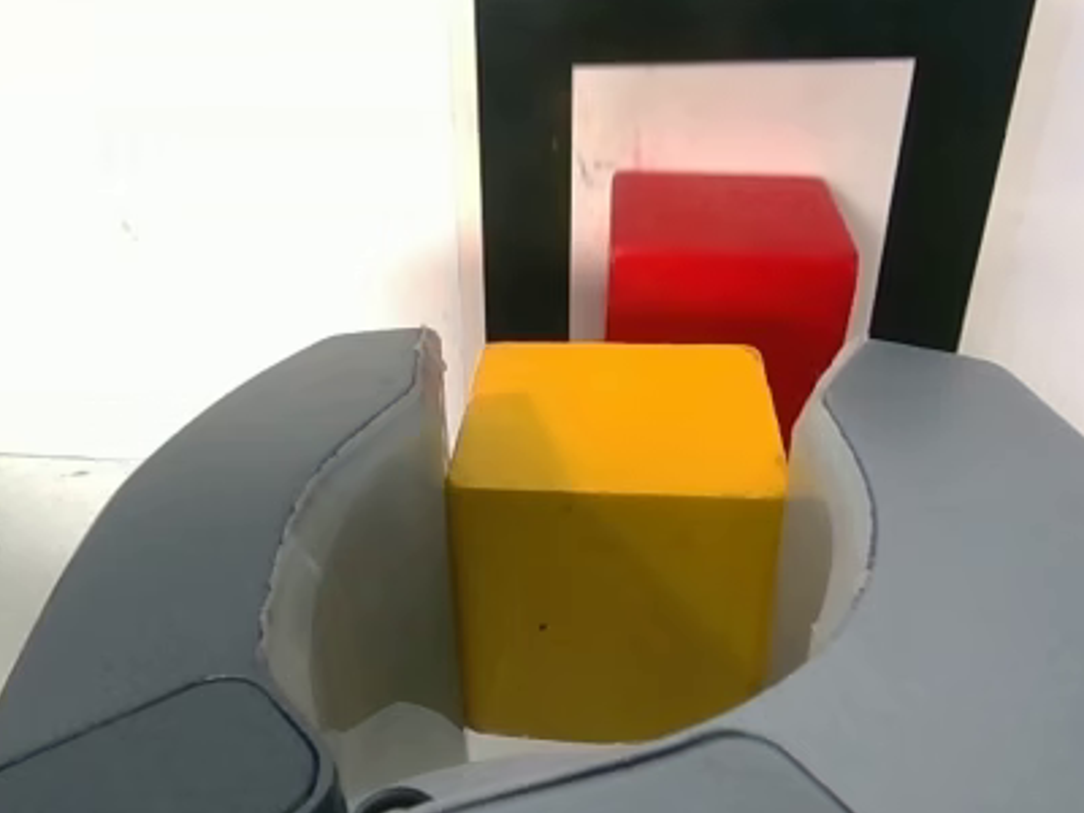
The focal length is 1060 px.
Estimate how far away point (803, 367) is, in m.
0.181
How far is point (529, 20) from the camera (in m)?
0.195
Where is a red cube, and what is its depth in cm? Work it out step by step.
Location: (722, 258)
Edges: (609, 301), (850, 312)
Size in the image = sqrt((850 - 609)^2 + (312 - 301)^2) = 241 px
Real size: about 3.9 cm
Depth = focal length * real size / size in the image = 1060 * 3.9 / 241 = 17.2 cm
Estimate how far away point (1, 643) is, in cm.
30.5
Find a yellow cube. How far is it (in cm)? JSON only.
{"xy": [673, 559], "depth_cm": 12.2}
